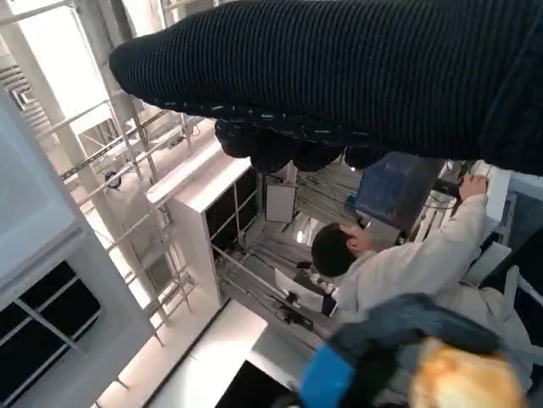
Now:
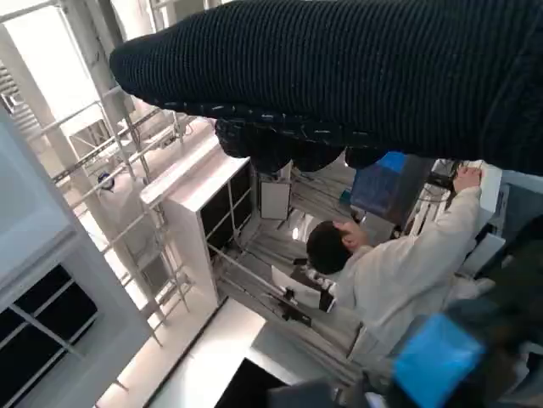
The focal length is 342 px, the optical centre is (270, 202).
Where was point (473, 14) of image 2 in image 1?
on the gripper
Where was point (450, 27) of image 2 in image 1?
on the gripper
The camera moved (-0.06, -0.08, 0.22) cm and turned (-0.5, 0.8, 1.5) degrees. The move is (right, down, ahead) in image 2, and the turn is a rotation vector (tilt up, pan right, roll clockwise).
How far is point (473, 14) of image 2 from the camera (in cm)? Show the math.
Same point in image 1: it moves with the camera, so can't triangulate
Depth ~ 5.5 cm
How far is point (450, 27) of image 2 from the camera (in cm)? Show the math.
Same point in image 1: it moves with the camera, so can't triangulate
Depth ~ 5.6 cm
